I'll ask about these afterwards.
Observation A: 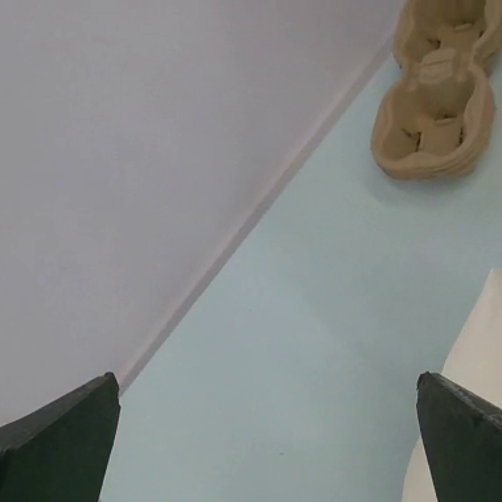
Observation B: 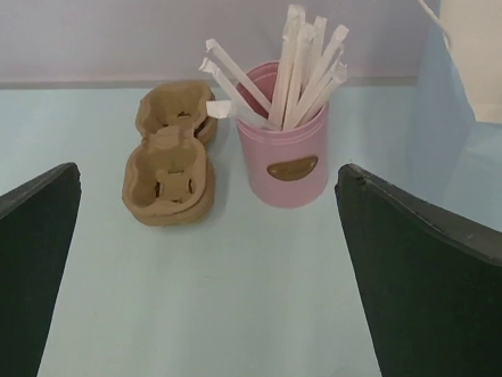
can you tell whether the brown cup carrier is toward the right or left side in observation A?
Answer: right
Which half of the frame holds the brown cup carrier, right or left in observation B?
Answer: left
